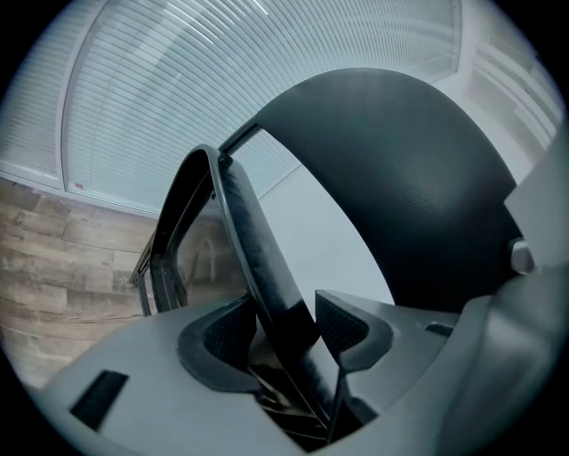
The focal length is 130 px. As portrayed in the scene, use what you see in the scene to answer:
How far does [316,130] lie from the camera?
0.12m

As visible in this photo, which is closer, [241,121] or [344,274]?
[241,121]

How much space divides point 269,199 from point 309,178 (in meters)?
0.35

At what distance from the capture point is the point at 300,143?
133 mm

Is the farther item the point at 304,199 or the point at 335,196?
the point at 304,199

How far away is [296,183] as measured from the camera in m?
0.94

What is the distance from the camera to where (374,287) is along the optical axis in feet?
2.10

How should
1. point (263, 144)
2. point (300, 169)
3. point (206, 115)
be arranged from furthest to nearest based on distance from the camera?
point (300, 169), point (263, 144), point (206, 115)

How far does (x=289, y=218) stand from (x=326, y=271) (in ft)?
1.53

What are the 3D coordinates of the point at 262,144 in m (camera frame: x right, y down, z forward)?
(-0.121, -0.437, 0.634)

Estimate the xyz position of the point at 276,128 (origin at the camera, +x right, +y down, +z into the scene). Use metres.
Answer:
(-0.011, -0.120, 0.141)

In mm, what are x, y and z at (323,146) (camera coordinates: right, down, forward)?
(38, -83, 122)

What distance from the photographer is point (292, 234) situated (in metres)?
1.01

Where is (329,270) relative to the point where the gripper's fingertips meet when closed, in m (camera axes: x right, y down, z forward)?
(0.271, 0.218, 0.705)

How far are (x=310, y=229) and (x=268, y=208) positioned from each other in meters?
0.43

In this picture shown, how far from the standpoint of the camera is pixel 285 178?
2.984 ft

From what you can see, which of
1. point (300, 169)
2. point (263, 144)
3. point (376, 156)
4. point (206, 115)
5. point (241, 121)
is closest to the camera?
point (376, 156)

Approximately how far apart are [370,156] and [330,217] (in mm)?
751

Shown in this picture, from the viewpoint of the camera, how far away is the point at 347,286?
0.73 metres

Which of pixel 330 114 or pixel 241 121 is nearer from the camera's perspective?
pixel 330 114

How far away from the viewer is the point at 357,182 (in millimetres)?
111

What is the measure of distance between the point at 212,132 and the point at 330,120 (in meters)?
0.60

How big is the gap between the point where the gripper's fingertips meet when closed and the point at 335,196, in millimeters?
93

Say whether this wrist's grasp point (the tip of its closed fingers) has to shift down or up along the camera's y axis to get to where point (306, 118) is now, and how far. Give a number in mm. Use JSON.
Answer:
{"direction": "up", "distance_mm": 176}

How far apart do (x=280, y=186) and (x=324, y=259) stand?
59.5 centimetres

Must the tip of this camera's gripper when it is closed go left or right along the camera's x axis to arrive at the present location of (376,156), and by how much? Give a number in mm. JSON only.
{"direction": "right", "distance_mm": 75}

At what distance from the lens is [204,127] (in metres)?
0.44
